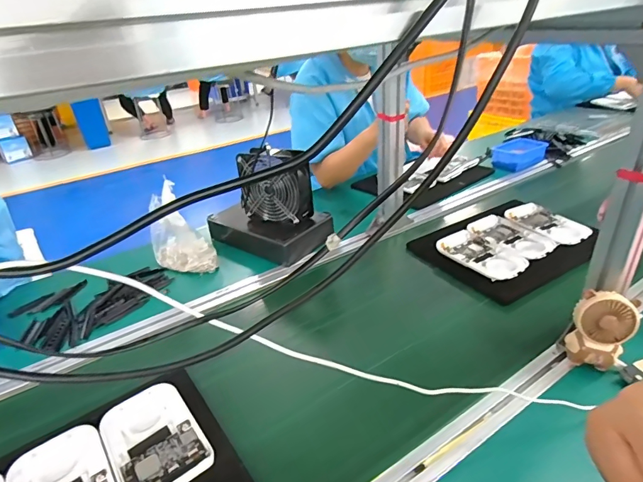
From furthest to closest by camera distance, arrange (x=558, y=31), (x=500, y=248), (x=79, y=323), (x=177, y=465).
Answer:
(x=500, y=248), (x=79, y=323), (x=558, y=31), (x=177, y=465)

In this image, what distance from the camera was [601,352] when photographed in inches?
20.79

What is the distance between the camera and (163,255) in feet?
2.816

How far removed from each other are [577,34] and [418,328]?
45.7 centimetres

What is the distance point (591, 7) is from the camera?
45.6cm

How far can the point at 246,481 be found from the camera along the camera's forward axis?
0.458 metres

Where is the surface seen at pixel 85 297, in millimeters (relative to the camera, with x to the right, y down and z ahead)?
(-452, 108, 792)

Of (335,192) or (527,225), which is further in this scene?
(335,192)

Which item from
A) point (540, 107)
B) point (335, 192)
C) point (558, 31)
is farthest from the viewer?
point (540, 107)

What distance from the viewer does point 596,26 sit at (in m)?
0.493

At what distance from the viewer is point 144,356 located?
2.150ft

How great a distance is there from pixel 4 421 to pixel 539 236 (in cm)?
97.0

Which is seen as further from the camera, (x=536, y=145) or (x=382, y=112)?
(x=536, y=145)

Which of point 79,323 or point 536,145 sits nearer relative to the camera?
point 79,323

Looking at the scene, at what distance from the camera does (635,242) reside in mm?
509

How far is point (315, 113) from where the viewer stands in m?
1.107

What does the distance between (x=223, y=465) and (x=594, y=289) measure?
0.512 meters

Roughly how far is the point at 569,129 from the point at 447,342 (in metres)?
1.154

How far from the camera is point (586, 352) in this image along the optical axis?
0.535 metres

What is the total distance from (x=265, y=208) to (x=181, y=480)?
1.749 ft

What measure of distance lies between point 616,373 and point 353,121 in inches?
33.20

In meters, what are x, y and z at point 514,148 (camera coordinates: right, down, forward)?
(0.552, -0.266, 1.183)

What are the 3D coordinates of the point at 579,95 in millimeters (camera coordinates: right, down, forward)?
(1023, -575, 1637)
